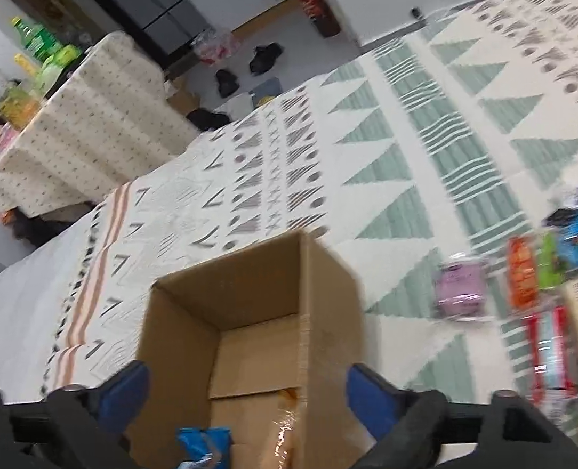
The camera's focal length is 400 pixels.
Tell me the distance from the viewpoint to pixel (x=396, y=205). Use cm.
around 38.2 cm

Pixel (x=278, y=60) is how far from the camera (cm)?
around 194.5 cm

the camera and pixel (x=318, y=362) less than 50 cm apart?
yes

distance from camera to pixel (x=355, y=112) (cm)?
around 51.9 cm

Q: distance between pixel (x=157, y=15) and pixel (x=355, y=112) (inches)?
around 120.0 in

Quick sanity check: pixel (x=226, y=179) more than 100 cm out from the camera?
no

